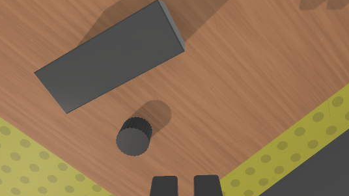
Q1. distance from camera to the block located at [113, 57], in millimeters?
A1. 131 mm or so.

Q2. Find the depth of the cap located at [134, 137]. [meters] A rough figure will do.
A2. I'd estimate 0.18 m.

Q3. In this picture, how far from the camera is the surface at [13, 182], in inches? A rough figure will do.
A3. I'd say 9 in.

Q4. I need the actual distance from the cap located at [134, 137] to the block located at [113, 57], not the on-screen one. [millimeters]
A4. About 71 mm.

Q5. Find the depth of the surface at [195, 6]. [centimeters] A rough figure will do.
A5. About 16 cm from the camera.

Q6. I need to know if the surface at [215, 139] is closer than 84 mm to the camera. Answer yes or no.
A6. No

